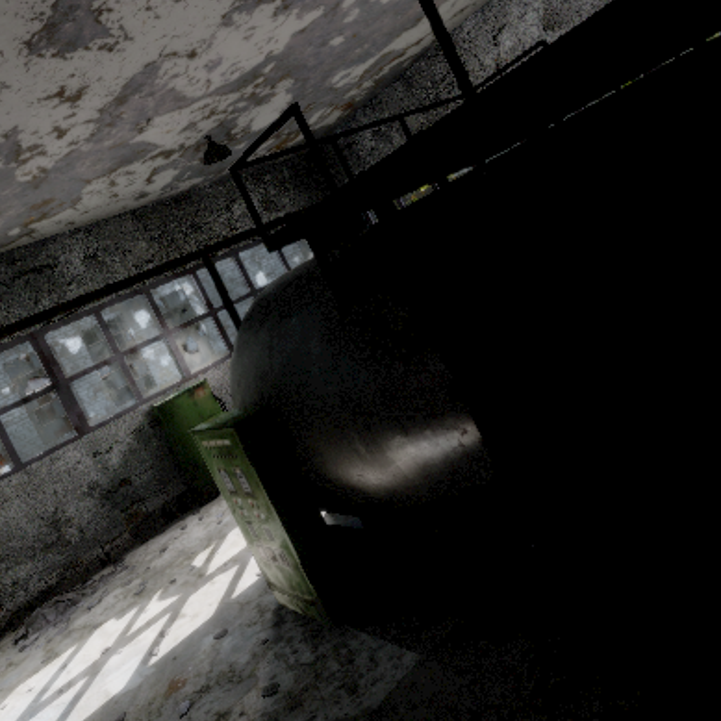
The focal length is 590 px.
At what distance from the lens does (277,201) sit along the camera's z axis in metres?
16.1

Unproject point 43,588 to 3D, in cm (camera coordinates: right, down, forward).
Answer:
(-631, 448, 1160)

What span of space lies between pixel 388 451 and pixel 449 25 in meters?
10.0

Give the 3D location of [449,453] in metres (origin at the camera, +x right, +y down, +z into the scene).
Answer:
(0.68, 0.71, 4.88)

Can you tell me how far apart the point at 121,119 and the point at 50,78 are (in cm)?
206

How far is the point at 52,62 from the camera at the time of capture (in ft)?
19.7

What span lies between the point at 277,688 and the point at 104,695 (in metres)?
2.83

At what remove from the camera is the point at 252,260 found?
42133 millimetres

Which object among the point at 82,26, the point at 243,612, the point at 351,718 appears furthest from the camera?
the point at 243,612

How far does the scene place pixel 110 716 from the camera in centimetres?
693

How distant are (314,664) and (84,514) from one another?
26.2 ft

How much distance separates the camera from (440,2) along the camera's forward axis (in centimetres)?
1024

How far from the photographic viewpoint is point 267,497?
6403 mm

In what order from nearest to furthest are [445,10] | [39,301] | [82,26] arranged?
1. [82,26]
2. [445,10]
3. [39,301]

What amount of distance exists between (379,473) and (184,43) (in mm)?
5788

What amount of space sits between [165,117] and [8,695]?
9.04 metres

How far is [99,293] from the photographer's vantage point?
7143mm

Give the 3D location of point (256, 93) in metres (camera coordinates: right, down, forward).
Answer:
(-1.87, -4.80, 10.12)

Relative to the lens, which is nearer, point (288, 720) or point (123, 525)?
point (288, 720)

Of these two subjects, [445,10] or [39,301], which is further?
[39,301]

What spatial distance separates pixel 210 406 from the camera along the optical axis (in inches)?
538

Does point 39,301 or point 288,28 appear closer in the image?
point 288,28

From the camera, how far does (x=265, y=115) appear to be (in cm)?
1162
